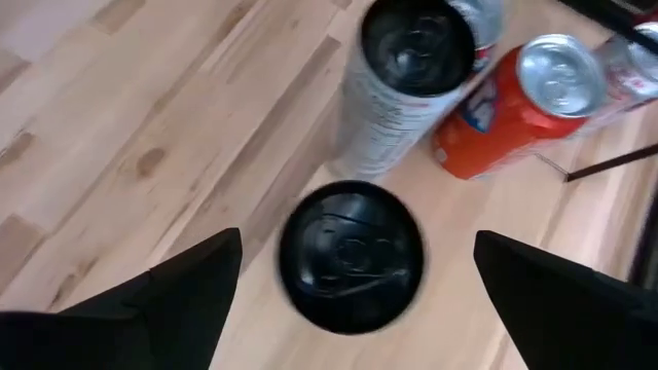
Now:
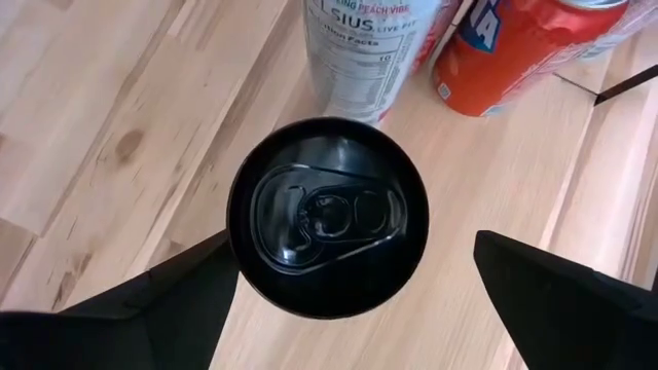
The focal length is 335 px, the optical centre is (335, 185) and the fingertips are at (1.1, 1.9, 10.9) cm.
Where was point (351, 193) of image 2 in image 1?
[370, 240]
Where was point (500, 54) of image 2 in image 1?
[491, 136]
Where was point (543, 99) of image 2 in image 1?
[523, 171]
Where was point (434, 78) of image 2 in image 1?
[434, 142]
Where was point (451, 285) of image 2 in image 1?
[432, 320]
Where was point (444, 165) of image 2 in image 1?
[438, 217]
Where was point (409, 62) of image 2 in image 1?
[420, 135]
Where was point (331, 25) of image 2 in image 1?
[368, 104]
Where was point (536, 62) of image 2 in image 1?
[518, 146]
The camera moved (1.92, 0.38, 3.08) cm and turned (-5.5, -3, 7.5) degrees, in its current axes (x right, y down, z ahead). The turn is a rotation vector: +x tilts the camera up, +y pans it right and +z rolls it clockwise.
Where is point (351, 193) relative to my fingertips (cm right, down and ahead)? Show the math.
Same point in image 1: (370, 240)
Lens distortion: small
Corrected for the turn = (370, 240) rotated by (5.5, 3, -7.5) degrees = (392, 202)
Parallax in x = 392 - 351 = 41 px
Pixels from centre = 392 - 335 = 57 px
Depth = (focal length * move right - pixels from centre * move ahead) / parallax = (335 * 1.92 - 57 * 3.08) / 41 = (643.2 - 175.56) / 41 = 467.64 / 41 = 11.4 cm
Right of the camera = (x - centre x) * depth / focal length = (351 - 335) * 11.4 / 335 = 0.5 cm
Down from the camera = (y - centre y) * depth / focal length = (193 - 185) * 11.4 / 335 = 0.3 cm
Offset = (right, down, depth) - fingertips = (0.5, 0.3, 11.4) - (1.1, 1.9, 10.9) = (-0.6, -1.6, 0.5) cm
If I closed now, would that point be between the fingertips? maybe
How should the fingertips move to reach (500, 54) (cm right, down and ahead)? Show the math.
Same point in image 1: (491, 136)
Lens distortion: small
Corrected for the turn = (491, 136) rotated by (5.5, 3, -7.5) degrees = (506, 79)
Parallax in y = 79 - 54 = 25 px
Pixels from centre = 79 - 185 = -106 px
Depth = (focal length * move down - pixels from centre * move ahead) / parallax = (335 * 0.38 - (-106) * 3.08) / 25 = (127.3 - (-326.48)) / 25 = 453.78 / 25 = 18.2 cm
Right of the camera = (x - centre x) * depth / focal length = (500 - 335) * 18.2 / 335 = 9.0 cm
Down from the camera = (y - centre y) * depth / focal length = (54 - 185) * 18.2 / 335 = -7.1 cm
Offset = (right, down, depth) - fingertips = (9.0, -7.1, 18.2) - (1.1, 1.9, 10.9) = (7.9, -9.0, 7.3) cm
If I closed now, would that point be between the fingertips? no
